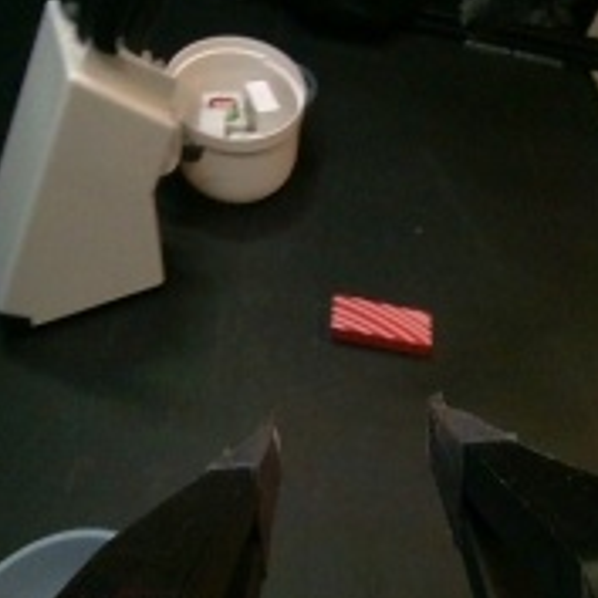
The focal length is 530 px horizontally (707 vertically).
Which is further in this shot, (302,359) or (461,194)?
(461,194)

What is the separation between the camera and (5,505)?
34.8 centimetres

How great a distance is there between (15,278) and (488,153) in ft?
1.523

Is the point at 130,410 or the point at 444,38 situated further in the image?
the point at 444,38

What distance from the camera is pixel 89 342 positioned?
417mm

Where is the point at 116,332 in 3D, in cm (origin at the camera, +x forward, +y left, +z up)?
(42.4, 14.0, -2.0)

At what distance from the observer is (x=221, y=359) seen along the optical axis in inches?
16.41

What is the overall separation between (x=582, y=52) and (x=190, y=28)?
50.5 cm

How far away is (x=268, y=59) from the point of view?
52.7 centimetres

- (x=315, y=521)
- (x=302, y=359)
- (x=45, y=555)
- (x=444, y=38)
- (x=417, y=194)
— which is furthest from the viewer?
(x=444, y=38)

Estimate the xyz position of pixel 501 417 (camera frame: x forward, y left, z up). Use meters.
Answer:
(0.405, -0.161, -0.070)

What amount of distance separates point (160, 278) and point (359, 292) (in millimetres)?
166

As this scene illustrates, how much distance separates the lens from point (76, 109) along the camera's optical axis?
13.83 inches

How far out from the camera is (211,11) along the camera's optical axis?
2.224 feet

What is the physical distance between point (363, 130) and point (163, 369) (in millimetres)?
302

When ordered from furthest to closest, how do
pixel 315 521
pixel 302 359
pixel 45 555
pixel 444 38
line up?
pixel 444 38, pixel 302 359, pixel 315 521, pixel 45 555

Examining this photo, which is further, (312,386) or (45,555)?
(312,386)

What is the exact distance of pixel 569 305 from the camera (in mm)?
472

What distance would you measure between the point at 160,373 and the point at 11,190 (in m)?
0.142

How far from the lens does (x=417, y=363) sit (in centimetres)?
42.8

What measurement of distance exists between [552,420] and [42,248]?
395mm

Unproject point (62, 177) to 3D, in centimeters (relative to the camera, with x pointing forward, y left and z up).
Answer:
(36.9, 15.5, 5.9)

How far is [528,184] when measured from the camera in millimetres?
560
